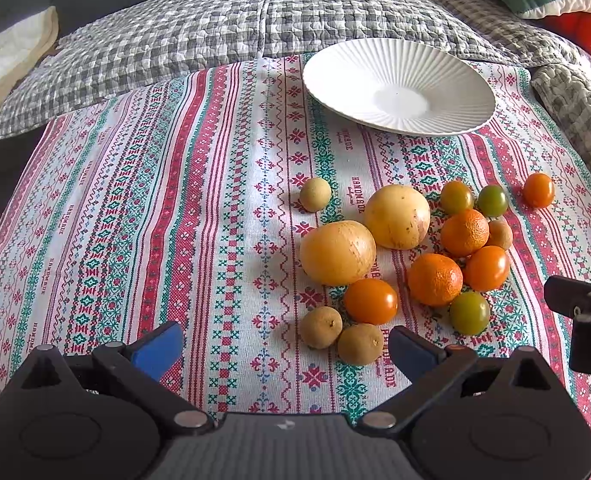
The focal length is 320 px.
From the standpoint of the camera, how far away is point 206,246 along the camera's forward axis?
245 millimetres

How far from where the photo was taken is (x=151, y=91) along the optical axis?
0.393 metres

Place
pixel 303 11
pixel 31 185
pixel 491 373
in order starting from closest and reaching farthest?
pixel 491 373
pixel 31 185
pixel 303 11

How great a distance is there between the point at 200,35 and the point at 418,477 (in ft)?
1.693

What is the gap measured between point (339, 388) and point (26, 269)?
1.107 ft

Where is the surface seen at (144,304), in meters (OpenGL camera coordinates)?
(-0.117, -0.050, -0.227)

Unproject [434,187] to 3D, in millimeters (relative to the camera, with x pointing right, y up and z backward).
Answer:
(124, 47, -264)

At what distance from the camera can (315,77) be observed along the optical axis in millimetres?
314

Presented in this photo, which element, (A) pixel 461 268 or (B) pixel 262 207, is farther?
(B) pixel 262 207

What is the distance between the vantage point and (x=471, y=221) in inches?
8.07

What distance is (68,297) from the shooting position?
0.778 ft

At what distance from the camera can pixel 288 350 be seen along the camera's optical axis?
200mm

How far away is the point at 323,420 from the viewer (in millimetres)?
60

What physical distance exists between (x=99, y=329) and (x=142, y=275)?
0.060 metres

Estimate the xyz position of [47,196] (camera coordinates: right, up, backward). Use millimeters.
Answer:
(-323, 60, -323)

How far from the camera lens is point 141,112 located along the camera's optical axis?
0.382 metres

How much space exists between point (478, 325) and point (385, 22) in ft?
1.381

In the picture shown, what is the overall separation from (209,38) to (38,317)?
42.0cm

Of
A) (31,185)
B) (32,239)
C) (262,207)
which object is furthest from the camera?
(31,185)

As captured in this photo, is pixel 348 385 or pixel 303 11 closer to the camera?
pixel 348 385

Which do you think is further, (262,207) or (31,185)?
(31,185)

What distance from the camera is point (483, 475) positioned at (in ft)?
0.115

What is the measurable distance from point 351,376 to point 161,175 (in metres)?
0.259
